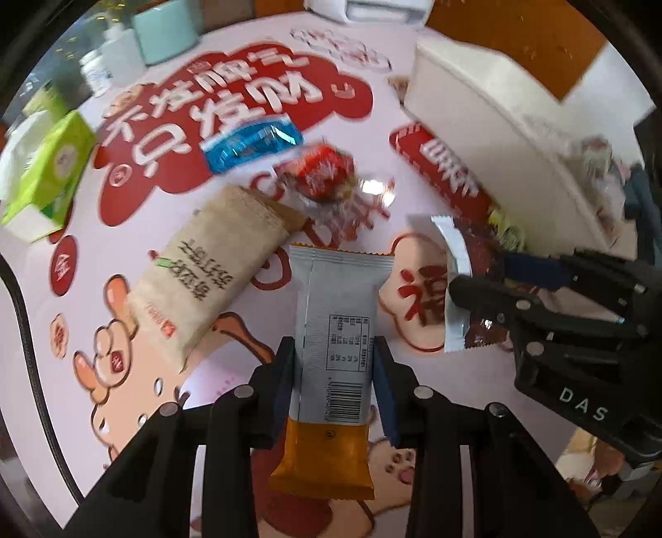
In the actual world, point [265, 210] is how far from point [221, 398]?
4.8 in
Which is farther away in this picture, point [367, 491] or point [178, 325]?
point [178, 325]
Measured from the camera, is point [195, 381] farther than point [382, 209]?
no
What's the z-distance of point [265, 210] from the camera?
6.2 in
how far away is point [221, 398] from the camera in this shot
2.7 in
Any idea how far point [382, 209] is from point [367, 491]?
7.1 in
